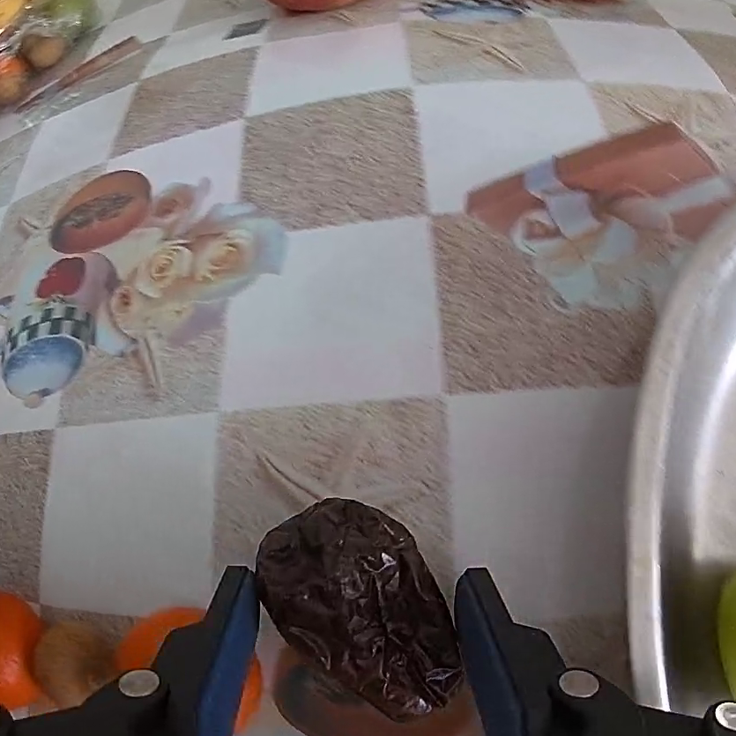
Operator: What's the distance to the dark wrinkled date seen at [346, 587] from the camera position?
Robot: 10.3 centimetres
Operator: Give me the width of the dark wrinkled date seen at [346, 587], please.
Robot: 3.1 centimetres
